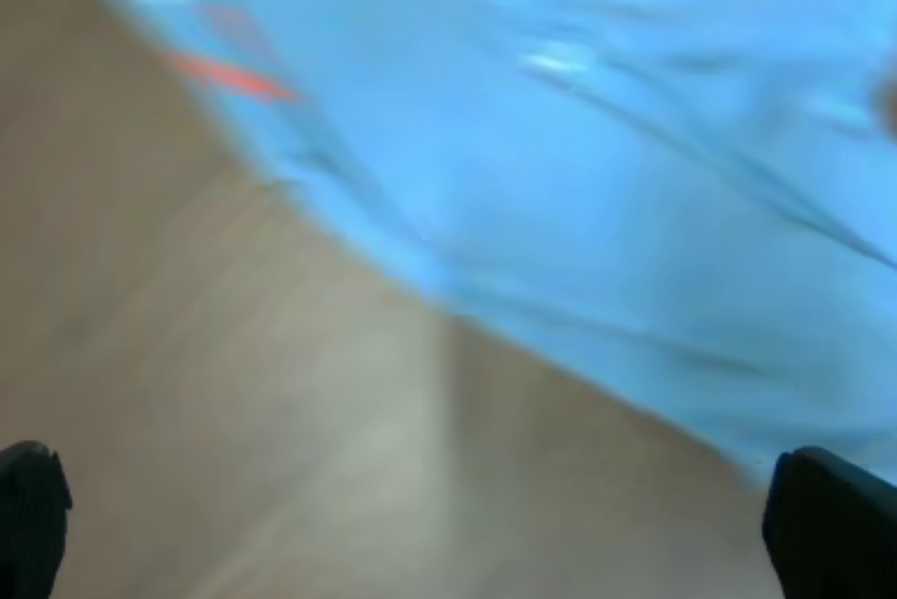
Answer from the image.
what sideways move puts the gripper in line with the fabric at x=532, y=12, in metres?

0.044m to the right

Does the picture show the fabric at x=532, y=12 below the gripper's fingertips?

no

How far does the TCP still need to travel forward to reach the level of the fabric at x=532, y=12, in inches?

8.8in

